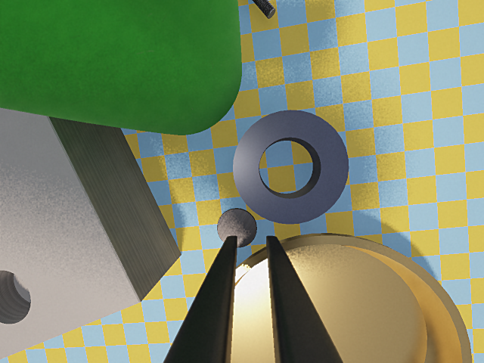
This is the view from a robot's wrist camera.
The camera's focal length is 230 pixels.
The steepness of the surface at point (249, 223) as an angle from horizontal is 0°.
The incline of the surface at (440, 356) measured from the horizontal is 66°.
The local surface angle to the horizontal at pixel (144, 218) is 90°.
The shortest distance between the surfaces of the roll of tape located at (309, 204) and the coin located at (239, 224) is 0.6 centimeters.
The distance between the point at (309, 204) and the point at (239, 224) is 4.5 centimeters.
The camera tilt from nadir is 7°.
